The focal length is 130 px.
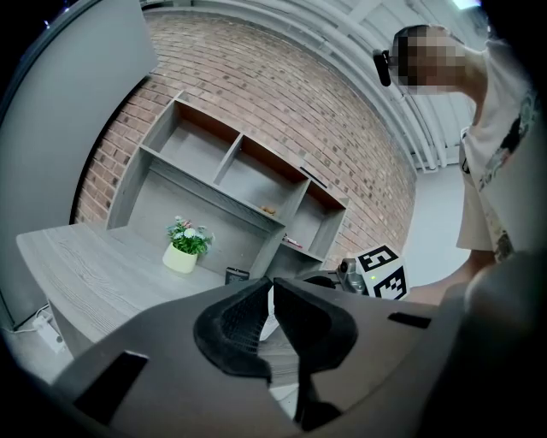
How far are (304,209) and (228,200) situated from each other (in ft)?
1.219

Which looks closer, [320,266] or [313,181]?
[313,181]

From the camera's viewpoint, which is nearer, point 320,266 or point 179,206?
point 179,206

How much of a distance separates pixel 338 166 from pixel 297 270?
0.663m

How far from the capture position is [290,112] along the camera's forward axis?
597mm

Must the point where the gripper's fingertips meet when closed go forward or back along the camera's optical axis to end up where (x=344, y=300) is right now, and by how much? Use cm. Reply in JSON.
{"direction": "back", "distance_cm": 5.5}

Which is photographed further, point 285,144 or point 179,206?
point 285,144

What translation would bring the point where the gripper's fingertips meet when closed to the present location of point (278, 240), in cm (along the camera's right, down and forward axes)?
(1.4, 3.6, 36.4)

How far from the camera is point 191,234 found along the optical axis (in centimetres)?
36.9

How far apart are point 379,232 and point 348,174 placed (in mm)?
592

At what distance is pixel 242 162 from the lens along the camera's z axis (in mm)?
536

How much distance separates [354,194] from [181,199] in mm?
970

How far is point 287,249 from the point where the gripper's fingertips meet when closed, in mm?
539

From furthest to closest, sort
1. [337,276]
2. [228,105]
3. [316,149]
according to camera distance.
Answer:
[316,149], [228,105], [337,276]

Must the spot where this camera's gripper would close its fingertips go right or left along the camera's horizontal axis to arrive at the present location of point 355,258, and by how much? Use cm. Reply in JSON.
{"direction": "right", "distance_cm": 12.9}

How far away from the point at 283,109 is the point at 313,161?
33.2 centimetres

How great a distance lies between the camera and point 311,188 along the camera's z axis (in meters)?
0.566

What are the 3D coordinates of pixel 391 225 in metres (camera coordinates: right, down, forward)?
(1.123, 0.081, 0.966)

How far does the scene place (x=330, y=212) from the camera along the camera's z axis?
25.90 inches

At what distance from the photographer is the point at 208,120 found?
38.5 cm

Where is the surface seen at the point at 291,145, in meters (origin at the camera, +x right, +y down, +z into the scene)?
(0.102, -0.367, 0.614)

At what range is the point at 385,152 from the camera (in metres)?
0.891

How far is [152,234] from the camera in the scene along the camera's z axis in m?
0.432

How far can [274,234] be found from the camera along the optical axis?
531 millimetres

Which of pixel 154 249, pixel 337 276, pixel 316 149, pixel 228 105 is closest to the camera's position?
pixel 337 276

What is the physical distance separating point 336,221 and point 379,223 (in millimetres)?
661

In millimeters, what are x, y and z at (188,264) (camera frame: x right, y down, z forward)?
(-304, 174, 405)
